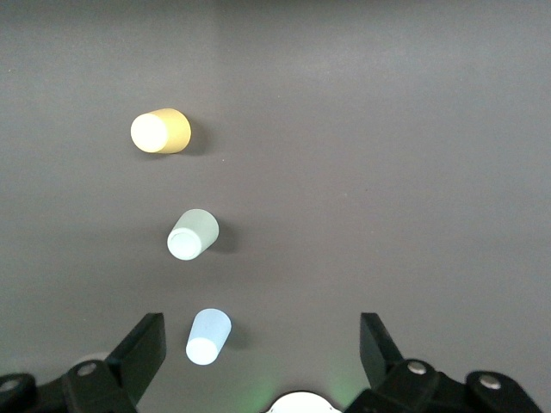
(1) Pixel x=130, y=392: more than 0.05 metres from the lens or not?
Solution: yes
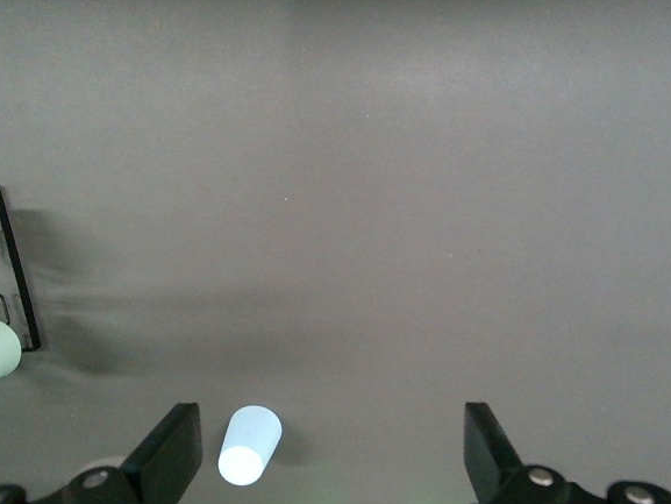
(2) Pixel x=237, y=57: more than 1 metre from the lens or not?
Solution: no
